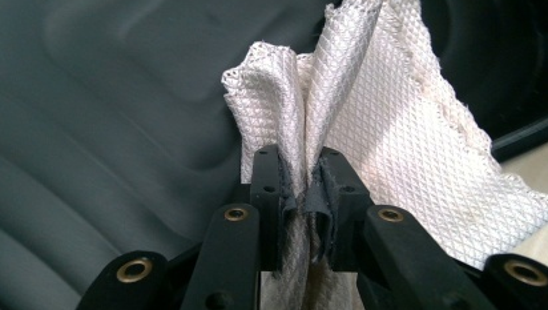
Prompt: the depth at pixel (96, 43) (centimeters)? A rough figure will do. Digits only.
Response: 14

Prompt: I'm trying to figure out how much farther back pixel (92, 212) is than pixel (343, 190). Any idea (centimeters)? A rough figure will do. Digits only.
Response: 6

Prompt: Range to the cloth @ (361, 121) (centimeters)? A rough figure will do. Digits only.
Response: 16

